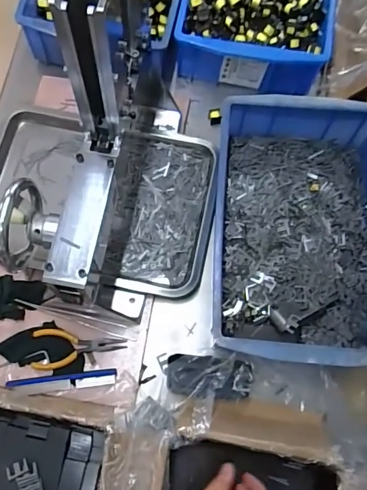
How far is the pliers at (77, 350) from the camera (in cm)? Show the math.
Opposite edges: (31, 336), (126, 342)
Physical size across the view ≈ 12.9 cm
Size in pixels = √((126 - 31)² + (342 - 336)²) = 95 px
Focal length ≈ 420 px
Depth = focal length · physical size / size in pixels = 420 · 12.9 / 95 = 57.0 cm
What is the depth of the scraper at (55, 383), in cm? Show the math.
Opposite edges: (7, 389), (117, 375)
Physical size across the view ≈ 14.6 cm
Size in pixels = √((117 - 7)² + (389 - 375)²) = 111 px
Depth = focal length · physical size / size in pixels = 420 · 14.6 / 111 = 55.2 cm
